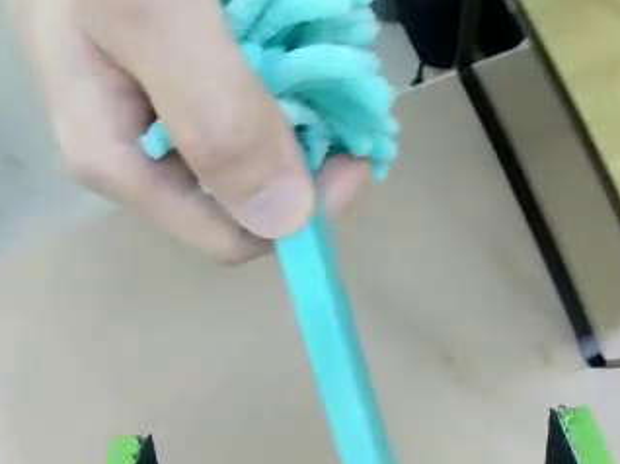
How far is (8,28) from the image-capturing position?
1.584m

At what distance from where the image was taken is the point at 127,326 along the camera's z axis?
1.470ft

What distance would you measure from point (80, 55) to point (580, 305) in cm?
34.8

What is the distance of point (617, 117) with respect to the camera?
26.7cm

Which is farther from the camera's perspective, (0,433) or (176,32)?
(0,433)

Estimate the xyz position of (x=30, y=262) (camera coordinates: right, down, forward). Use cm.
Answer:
(-19.5, 2.1, 46.9)

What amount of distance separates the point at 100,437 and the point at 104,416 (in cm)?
1.5

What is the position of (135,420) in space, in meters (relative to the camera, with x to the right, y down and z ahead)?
(-0.112, 0.121, 0.434)

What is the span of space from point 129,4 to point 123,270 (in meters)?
0.346

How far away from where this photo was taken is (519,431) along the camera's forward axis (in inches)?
15.72

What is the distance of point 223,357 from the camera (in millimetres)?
435

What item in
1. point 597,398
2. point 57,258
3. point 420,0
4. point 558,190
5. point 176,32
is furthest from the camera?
point 420,0

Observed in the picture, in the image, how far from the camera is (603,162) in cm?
26.5

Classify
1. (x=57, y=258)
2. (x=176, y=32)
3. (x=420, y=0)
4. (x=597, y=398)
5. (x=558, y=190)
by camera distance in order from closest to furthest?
(x=176, y=32) → (x=597, y=398) → (x=558, y=190) → (x=57, y=258) → (x=420, y=0)

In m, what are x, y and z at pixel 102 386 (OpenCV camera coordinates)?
(-0.135, 0.101, 0.442)

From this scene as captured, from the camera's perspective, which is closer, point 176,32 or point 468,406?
point 176,32

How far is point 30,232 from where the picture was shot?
145.2 centimetres

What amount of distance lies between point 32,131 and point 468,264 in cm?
132.7

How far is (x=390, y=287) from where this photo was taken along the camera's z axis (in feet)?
1.406

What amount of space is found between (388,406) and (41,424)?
231mm

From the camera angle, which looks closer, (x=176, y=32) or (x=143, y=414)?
(x=176, y=32)

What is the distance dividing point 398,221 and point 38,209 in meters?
1.215

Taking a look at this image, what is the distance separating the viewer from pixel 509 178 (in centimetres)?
43.0
